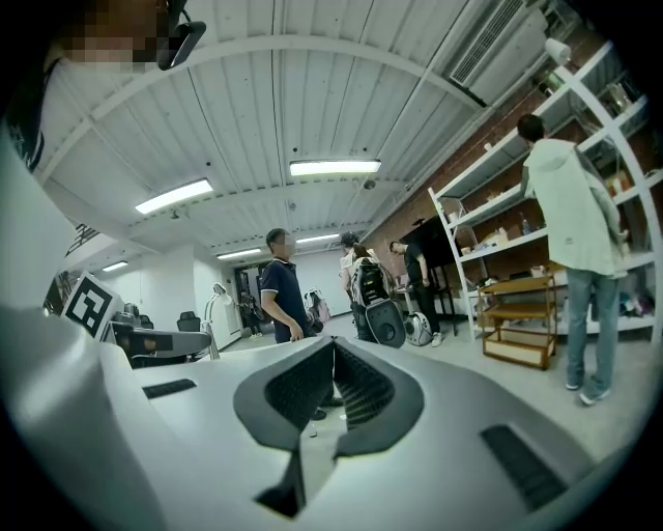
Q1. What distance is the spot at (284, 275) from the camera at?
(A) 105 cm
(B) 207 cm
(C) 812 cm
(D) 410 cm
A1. A

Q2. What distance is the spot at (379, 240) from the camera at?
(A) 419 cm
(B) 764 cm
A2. A

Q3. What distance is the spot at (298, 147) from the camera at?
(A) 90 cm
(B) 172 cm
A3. B

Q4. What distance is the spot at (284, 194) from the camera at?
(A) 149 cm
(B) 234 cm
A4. B

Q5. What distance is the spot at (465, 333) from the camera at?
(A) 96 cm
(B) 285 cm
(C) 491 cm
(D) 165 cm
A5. D

